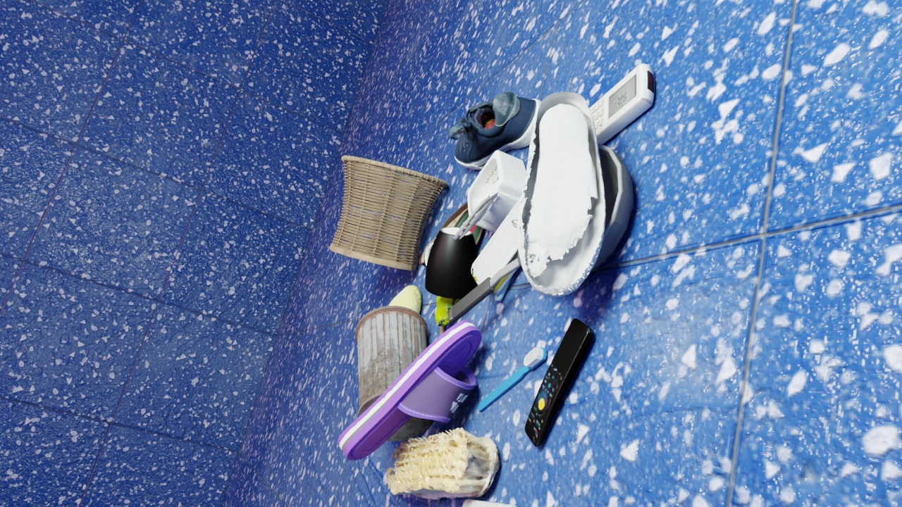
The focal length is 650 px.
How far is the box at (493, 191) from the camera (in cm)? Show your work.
Edges: (513, 156), (465, 229)
True span across the view ≈ 13.8 cm
Span in the image = √((513 − 465)² + (229 − 156)²) = 87 px
Depth = focal length × true span / span in the image = 650 × 13.8 / 87 = 103.1 cm
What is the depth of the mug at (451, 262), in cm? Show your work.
Edges: (451, 227), (451, 298)
True span across the view ≈ 11.8 cm
Span in the image = 298 − 227 = 71 px
Depth = focal length × true span / span in the image = 650 × 11.8 / 71 = 108.0 cm
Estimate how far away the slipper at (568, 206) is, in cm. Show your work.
Edges: (563, 92), (561, 295)
True span across the view ≈ 23.2 cm
Span in the image = √((563 − 561)² + (295 − 92)²) = 203 px
Depth = focal length × true span / span in the image = 650 × 23.2 / 203 = 74.3 cm
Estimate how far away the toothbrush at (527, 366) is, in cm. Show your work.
Edges: (478, 405), (545, 349)
True span across the view ≈ 11.6 cm
Span in the image = √((545 − 478)² + (405 − 349)²) = 87 px
Depth = focal length × true span / span in the image = 650 × 11.6 / 87 = 86.7 cm
